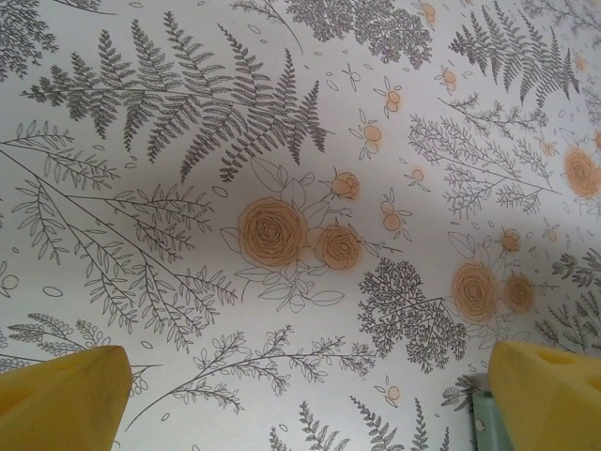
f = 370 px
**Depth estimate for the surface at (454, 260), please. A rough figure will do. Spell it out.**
twenty-five centimetres

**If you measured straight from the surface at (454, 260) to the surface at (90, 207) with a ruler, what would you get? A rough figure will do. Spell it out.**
twenty-two centimetres

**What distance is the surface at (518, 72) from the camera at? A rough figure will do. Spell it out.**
thirty-two centimetres

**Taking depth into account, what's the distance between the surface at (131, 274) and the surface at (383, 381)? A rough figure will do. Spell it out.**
fifteen centimetres

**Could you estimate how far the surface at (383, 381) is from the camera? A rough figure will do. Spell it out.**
twenty-one centimetres

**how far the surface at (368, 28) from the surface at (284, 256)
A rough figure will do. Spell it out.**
eighteen centimetres

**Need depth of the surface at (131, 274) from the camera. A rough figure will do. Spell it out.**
seventeen centimetres

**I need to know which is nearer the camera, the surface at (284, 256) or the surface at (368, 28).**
the surface at (284, 256)

